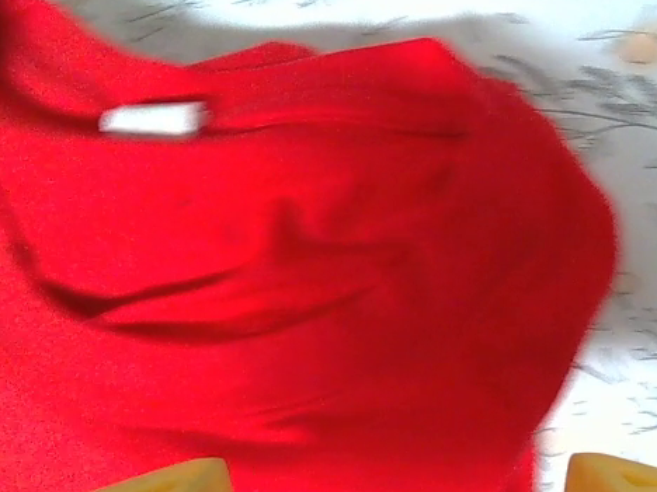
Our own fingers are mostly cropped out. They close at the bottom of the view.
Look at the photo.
(1) hand lined up w/ the white label to within 40 millimetres? Write 1 for yes and 0 for no.
Solution: 0
(2) Question for the scene: gripper goes 100 millimetres ahead in its facing direction — is the white label still beyond it? Write 1 for yes and 0 for no.
Solution: 0
